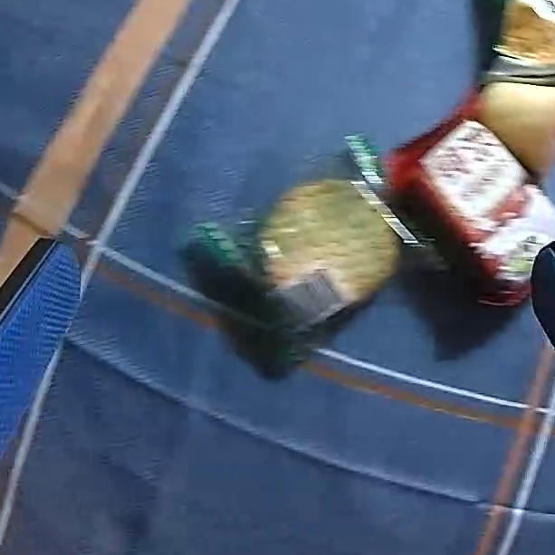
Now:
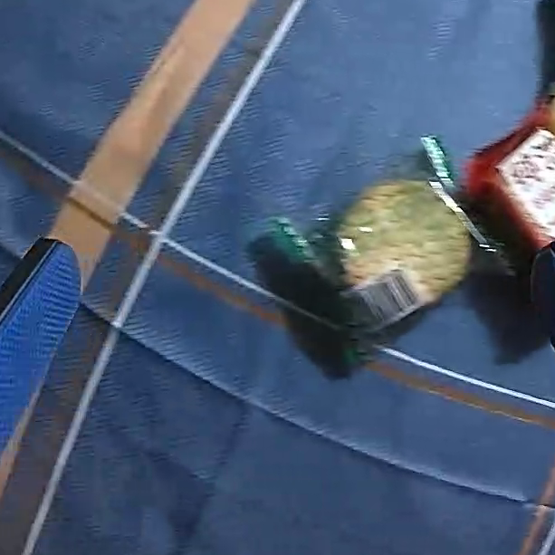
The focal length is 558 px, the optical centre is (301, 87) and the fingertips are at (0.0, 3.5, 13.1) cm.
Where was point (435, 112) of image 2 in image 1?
[364, 110]
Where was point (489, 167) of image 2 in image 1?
[412, 162]
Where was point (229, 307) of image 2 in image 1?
[163, 312]
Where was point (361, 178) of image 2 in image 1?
[287, 180]
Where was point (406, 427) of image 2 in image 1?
[345, 427]
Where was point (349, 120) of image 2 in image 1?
[278, 124]
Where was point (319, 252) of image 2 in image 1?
[245, 254]
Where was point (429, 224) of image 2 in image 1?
[353, 222]
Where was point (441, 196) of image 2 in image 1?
[364, 194]
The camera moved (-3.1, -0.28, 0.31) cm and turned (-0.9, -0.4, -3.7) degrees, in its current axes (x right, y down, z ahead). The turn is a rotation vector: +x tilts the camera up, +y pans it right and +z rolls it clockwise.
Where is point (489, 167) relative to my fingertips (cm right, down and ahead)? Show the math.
Match in image 1: (412, 162)
Lens distortion: too large to triangulate
Depth ~ 20.8 cm
Right of the camera ~ 7.3 cm
Down from the camera ~ 3.2 cm
From the fingertips = (right, down, depth) - fingertips = (7.3, 3.2, 20.8) - (0.0, 3.5, 13.1) = (7.3, -0.3, 7.7) cm
Between the fingers? no
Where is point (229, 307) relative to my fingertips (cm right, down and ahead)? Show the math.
Match in image 1: (163, 312)
Lens distortion: too large to triangulate
Depth ~ 20.4 cm
Right of the camera ~ -2.8 cm
Down from the camera ~ 8.6 cm
From the fingertips = (right, down, depth) - fingertips = (-2.8, 8.6, 20.4) - (0.0, 3.5, 13.1) = (-2.8, 5.1, 7.3) cm
Between the fingers? no
